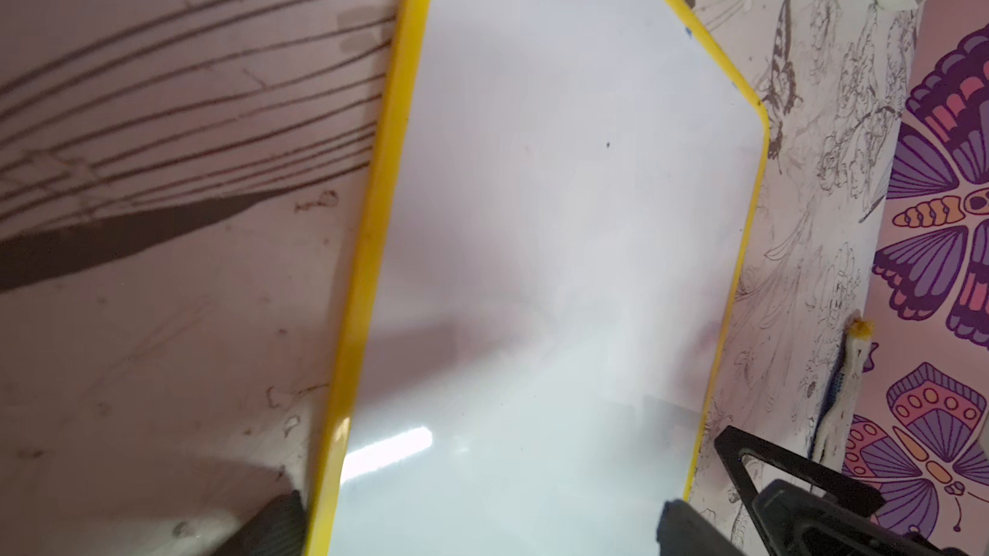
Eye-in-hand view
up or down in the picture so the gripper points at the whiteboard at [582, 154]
up

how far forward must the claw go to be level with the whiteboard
about 2.9 in

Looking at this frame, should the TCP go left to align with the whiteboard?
no

